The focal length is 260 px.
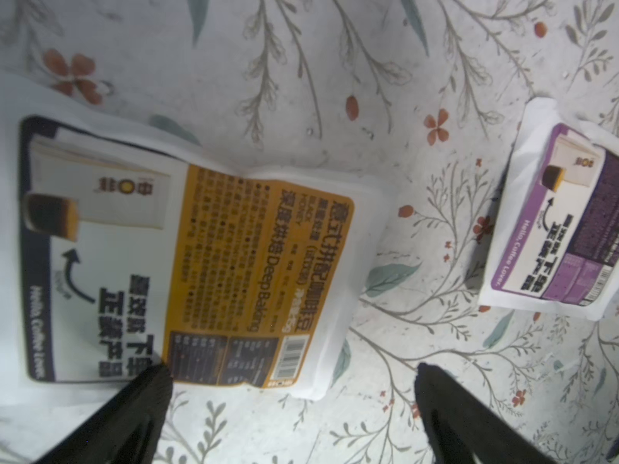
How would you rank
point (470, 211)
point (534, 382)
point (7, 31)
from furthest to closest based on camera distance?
point (534, 382) → point (470, 211) → point (7, 31)

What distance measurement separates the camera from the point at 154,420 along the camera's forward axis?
3.35 inches

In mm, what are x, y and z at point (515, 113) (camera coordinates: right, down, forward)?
(97, -53, 132)

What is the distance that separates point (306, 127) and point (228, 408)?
116 millimetres

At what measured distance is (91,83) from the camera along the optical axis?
71mm

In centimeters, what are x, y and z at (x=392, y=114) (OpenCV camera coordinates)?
(3.3, -4.5, 10.9)

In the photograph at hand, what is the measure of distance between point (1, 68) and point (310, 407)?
0.162 meters

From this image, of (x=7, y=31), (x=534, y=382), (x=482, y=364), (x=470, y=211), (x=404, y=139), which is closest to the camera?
(x=7, y=31)

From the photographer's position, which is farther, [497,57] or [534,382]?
[534,382]

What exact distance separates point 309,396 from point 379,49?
0.140 m

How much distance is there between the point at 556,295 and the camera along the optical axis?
0.520ft

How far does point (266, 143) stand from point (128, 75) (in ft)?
0.149

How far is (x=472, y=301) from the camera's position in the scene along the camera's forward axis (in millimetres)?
152

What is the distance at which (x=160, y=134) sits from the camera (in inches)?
3.17

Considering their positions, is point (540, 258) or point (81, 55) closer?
point (81, 55)

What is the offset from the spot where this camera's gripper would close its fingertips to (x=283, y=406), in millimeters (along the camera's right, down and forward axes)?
(-5, 27, 28)

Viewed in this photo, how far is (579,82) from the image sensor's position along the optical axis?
5.59 inches

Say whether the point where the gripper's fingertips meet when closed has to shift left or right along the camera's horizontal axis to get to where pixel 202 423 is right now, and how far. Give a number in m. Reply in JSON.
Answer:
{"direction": "left", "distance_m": 0.039}

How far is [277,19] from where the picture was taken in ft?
0.281

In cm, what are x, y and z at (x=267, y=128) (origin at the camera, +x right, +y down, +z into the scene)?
(-1.5, -3.5, 9.2)

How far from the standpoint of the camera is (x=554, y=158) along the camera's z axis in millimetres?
134

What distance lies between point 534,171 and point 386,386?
0.409ft

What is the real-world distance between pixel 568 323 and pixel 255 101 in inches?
9.48

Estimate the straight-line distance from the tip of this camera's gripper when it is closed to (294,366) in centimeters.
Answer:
2.0

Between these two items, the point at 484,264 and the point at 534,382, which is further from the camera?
the point at 534,382

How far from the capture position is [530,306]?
0.156 metres

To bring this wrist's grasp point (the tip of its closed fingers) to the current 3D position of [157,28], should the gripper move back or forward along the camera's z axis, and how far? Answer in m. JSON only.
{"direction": "back", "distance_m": 0.021}
